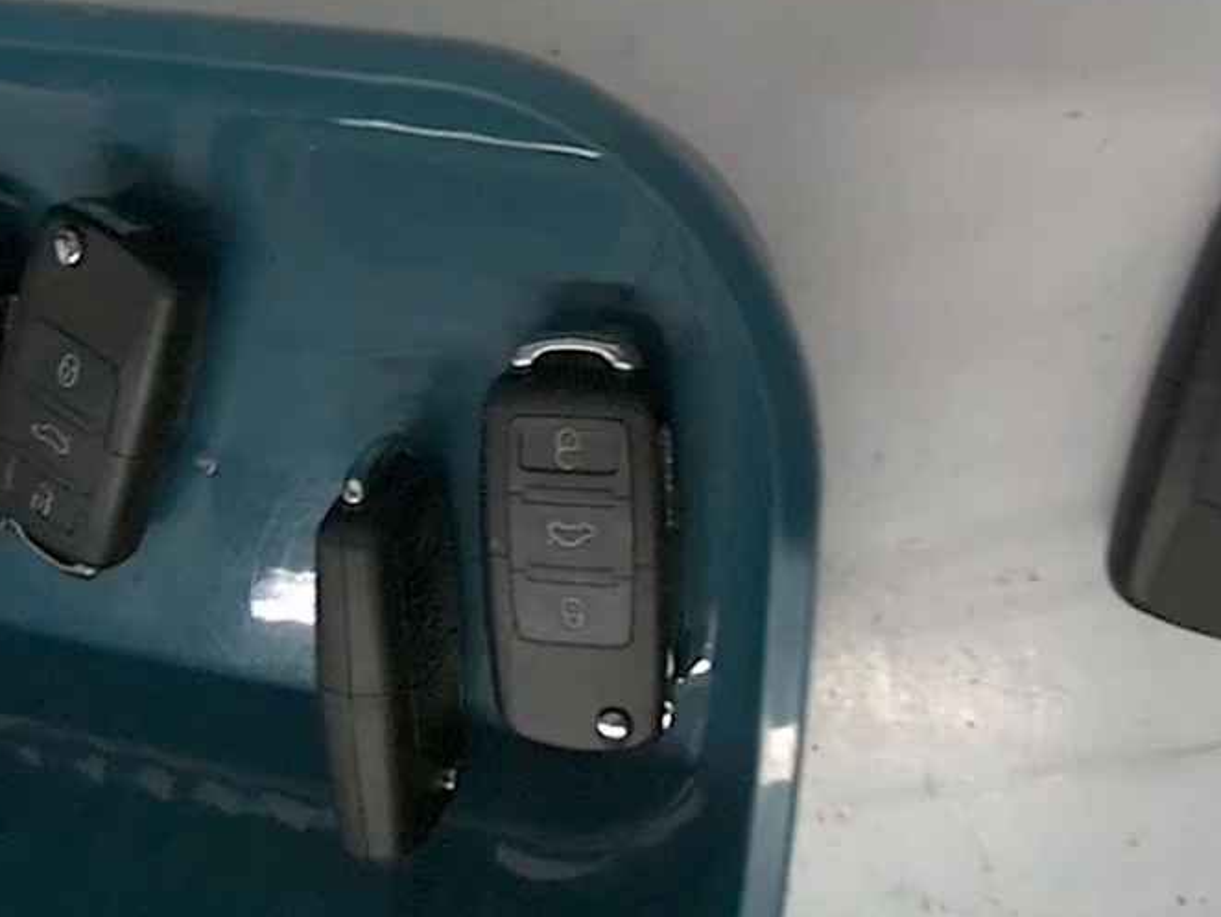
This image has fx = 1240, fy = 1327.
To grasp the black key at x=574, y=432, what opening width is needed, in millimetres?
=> Around 31 millimetres across.
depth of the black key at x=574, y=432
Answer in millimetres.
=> Looks like 199 millimetres.
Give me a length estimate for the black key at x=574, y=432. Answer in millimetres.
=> 65 millimetres end to end.
